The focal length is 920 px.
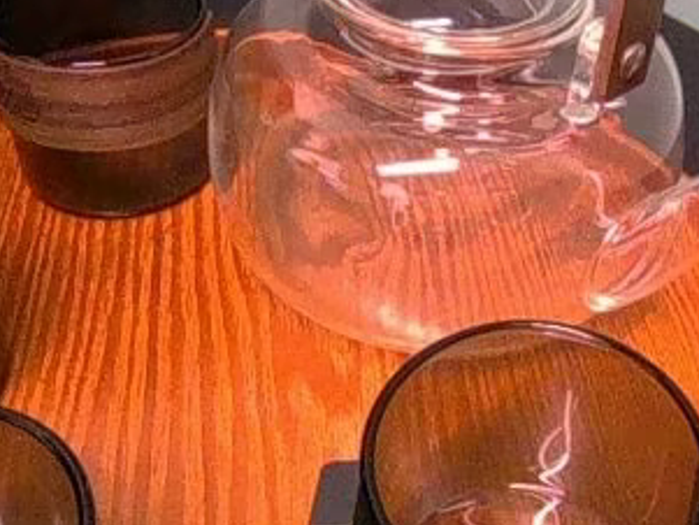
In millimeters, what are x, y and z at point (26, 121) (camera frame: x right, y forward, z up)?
(-96, 295, 43)

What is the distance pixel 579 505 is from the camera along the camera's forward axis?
202 millimetres

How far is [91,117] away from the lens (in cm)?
28.8

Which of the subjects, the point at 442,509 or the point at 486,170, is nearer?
the point at 442,509

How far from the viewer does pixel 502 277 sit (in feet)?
0.780

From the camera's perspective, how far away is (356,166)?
0.236 m

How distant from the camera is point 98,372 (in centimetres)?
26.9

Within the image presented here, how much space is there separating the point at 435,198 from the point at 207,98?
104 millimetres

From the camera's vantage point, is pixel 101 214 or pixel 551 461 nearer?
pixel 551 461

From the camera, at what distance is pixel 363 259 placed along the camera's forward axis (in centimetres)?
24.5

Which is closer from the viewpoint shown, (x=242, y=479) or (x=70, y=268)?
(x=242, y=479)

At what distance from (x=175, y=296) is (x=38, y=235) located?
0.180 feet

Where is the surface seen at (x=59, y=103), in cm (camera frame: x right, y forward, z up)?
(-8.4, 28.5, 4.7)

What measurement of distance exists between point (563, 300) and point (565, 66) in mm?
63

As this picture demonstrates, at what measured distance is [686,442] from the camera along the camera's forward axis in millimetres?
172

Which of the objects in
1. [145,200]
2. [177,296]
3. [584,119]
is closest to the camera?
[584,119]

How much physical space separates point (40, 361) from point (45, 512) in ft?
0.268

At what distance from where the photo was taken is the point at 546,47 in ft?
0.732

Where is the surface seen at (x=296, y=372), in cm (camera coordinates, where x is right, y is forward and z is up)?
(-1.4, 26.6, -3.1)

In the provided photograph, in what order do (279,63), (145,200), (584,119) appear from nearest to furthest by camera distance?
(584,119) < (279,63) < (145,200)

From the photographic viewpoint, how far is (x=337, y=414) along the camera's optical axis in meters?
0.254

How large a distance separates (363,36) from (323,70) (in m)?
0.015
